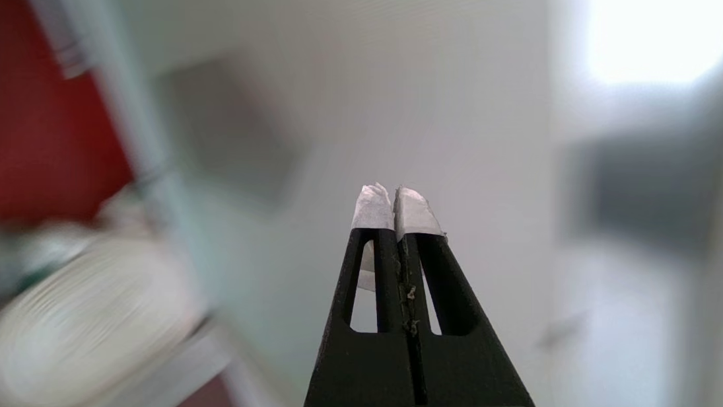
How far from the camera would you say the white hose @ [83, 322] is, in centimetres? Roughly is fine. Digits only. 57
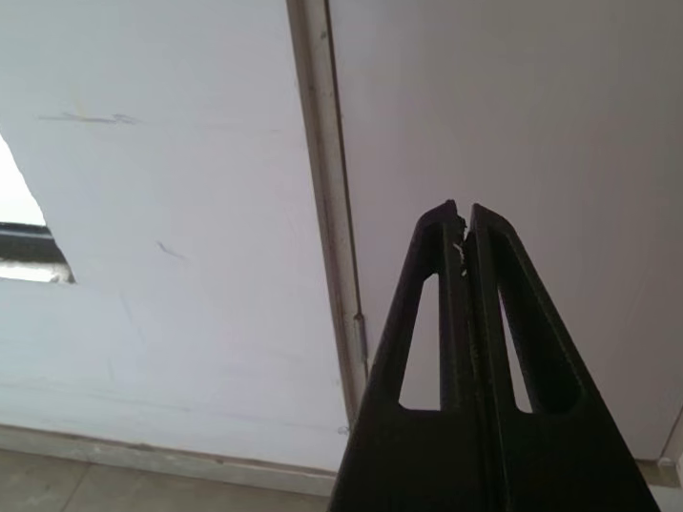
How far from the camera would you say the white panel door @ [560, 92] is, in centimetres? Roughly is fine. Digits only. 64
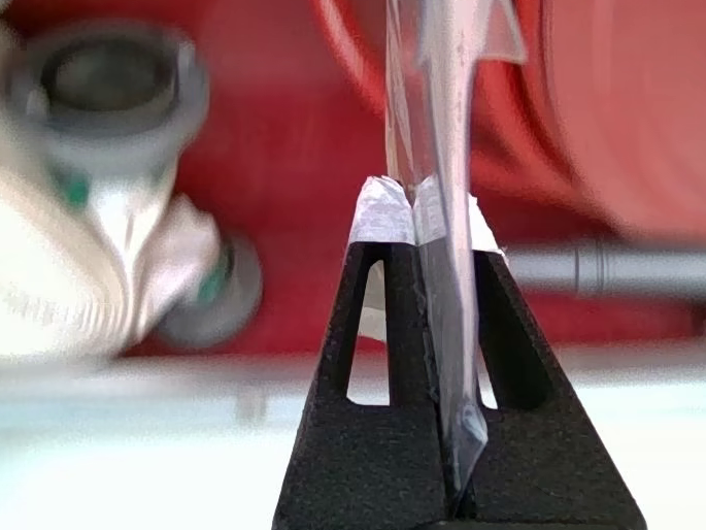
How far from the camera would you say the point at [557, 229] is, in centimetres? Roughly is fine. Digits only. 53
